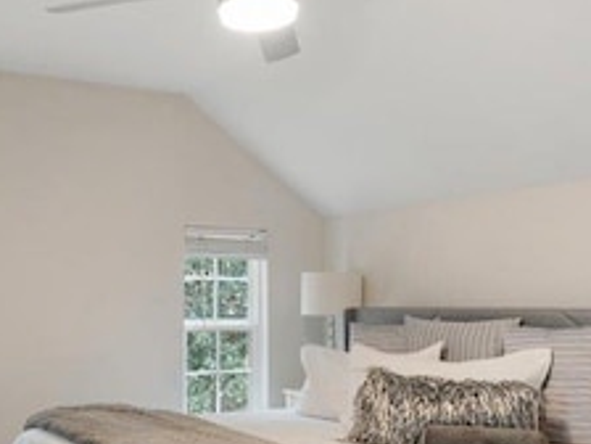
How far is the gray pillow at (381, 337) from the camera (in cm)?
447.7
